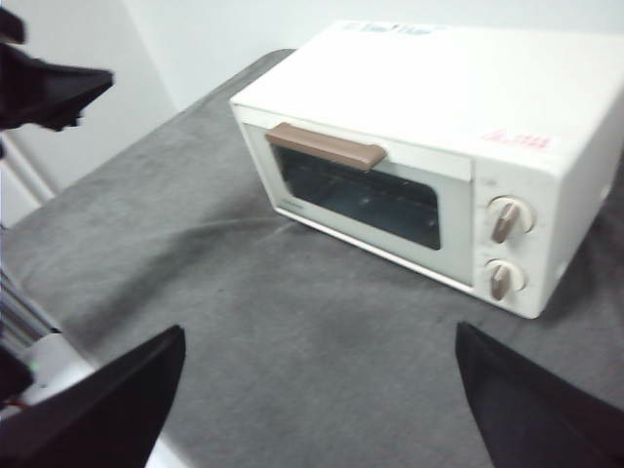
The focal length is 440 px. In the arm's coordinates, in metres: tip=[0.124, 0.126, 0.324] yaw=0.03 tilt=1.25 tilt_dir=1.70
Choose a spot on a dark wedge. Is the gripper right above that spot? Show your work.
Dark wedge: pixel (49, 89)
Where the gripper would land: below the picture
Offset right in the picture ≈ -0.252 m
Offset up in the picture ≈ 0.313 m
Picture right, in the arm's axes = (cos(yaw), sin(yaw)) = (cos(0.03), sin(0.03)) = (1.000, 0.030)
Picture up, in the arm's axes = (-sin(yaw), cos(yaw)) = (-0.030, 1.000)
Move = offset right × picture right + offset up × picture up = -0.252 × (1.000, 0.030) + 0.313 × (-0.030, 1.000) = (-0.261, 0.305) m
New position = tip + move = (0.124, 0.126) + (-0.261, 0.305) = (-0.137, 0.431) m
Length of the move = √((-0.261)² + 0.305²) = 0.401 m
Lined up (within 0.02 m)? 0.401 ≥ 0.02, so no
